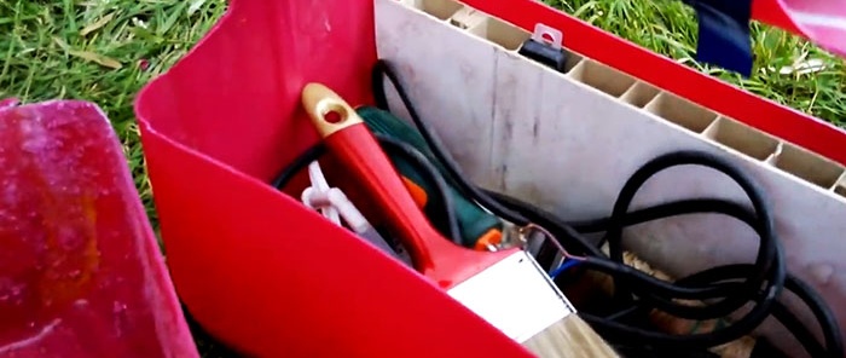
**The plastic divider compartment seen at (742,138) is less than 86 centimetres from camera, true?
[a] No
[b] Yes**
a

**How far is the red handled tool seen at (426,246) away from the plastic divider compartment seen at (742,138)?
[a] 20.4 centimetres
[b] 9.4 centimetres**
a

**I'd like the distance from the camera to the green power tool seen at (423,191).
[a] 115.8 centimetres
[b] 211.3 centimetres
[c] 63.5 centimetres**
a

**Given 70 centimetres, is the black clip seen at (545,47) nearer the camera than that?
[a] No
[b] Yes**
a

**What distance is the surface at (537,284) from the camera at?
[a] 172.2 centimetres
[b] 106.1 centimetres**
b

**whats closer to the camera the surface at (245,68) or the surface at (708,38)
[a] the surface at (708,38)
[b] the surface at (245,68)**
a

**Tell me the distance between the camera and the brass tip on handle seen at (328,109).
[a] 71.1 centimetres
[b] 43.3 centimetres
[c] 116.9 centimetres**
c

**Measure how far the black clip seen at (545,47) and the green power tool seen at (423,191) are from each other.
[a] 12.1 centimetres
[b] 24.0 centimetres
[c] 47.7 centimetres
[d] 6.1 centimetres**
a

